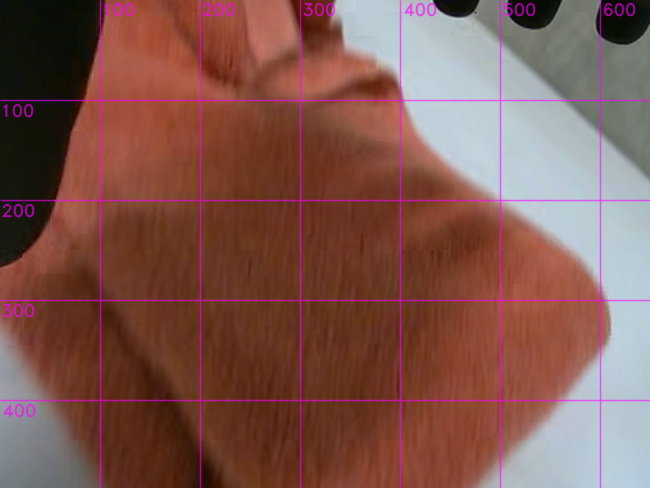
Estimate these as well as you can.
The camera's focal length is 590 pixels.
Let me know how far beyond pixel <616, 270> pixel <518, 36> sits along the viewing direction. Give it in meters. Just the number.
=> 0.290
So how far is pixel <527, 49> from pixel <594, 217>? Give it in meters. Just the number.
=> 0.318
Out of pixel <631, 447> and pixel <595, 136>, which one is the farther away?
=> pixel <595, 136>
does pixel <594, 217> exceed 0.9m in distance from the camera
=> Nope
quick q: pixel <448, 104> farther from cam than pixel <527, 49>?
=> Nope
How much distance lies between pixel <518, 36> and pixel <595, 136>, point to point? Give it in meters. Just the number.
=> 0.152
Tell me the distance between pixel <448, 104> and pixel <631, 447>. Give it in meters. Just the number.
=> 0.249
